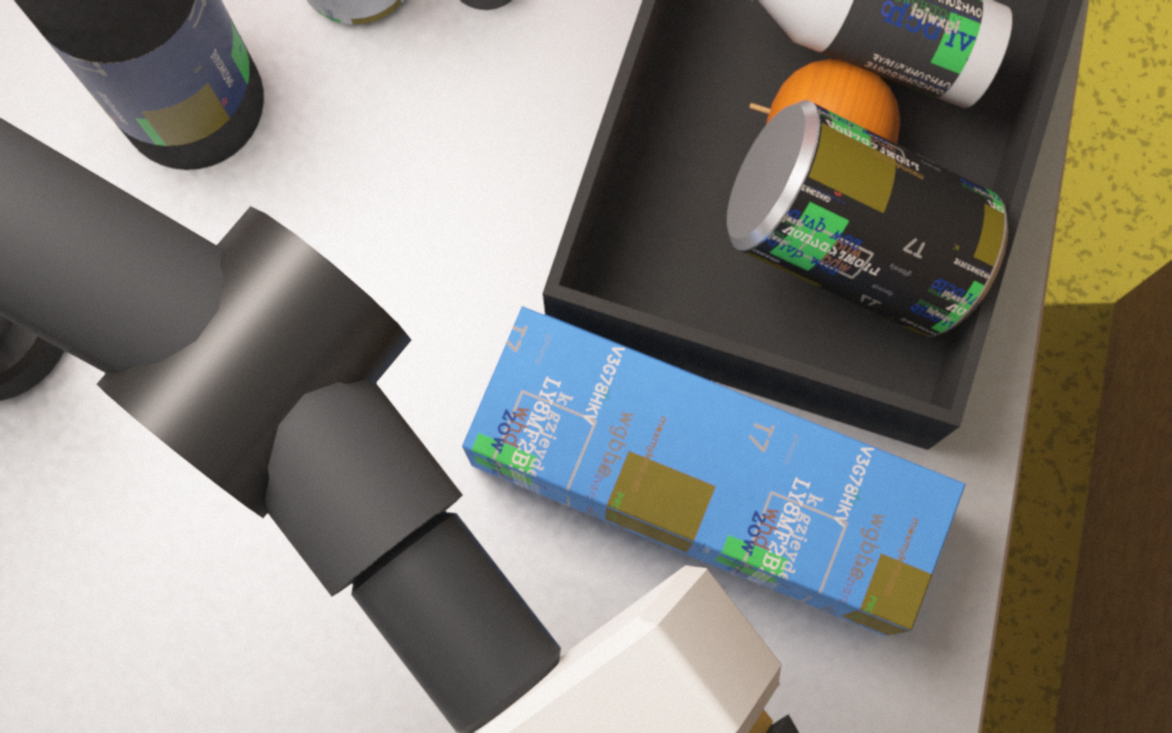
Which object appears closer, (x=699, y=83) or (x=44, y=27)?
(x=44, y=27)

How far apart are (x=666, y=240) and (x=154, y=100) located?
0.852 feet

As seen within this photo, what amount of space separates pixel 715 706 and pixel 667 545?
0.370 metres

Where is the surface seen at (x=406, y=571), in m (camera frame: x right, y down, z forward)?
(-0.052, 0.059, 0.492)

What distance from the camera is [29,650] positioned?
2.713 feet

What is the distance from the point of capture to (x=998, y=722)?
173.7 centimetres

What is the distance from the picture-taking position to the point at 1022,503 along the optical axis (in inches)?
70.07

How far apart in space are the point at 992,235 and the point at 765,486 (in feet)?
0.499

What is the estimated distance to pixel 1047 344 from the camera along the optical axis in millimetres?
1812

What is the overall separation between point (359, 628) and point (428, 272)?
18.1cm

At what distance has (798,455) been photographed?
774mm

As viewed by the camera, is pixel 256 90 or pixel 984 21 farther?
pixel 256 90

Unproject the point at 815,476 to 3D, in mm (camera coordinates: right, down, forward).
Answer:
(104, 50, 772)

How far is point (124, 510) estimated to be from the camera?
84.0cm

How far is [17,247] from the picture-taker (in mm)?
471

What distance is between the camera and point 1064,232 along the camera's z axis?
72.29 inches

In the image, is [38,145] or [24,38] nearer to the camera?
[38,145]
